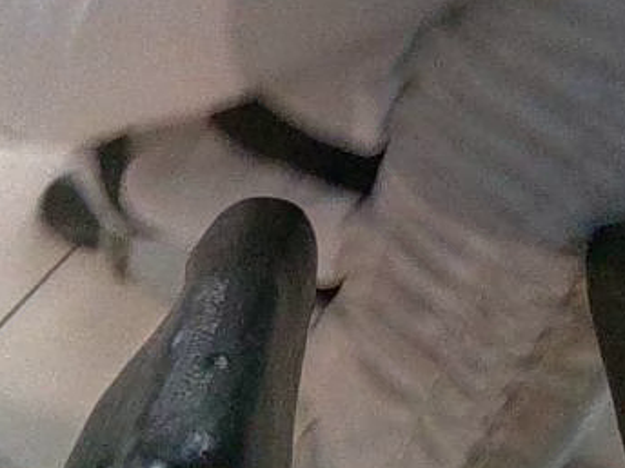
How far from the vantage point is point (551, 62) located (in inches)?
3.41

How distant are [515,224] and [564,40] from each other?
2.4 cm

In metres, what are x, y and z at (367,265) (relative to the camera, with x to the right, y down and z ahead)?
(0.009, 0.005, 0.116)

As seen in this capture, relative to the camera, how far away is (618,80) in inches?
3.35

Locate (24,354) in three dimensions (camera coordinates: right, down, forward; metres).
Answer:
(-0.237, 0.098, 0.643)

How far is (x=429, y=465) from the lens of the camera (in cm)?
12.2

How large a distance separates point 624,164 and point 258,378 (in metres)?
0.054

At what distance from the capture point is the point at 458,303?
0.350 ft

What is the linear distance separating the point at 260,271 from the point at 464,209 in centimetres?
3.0

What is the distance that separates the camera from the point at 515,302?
0.100m

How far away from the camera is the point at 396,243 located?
0.362ft

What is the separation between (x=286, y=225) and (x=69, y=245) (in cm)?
58.5

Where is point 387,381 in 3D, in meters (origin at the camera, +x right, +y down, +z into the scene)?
(0.012, 0.023, 0.119)

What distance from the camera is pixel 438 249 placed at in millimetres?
104

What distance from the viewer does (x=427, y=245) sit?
0.106 meters

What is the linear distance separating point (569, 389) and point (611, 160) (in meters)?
0.036

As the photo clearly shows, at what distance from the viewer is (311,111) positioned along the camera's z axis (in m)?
0.114
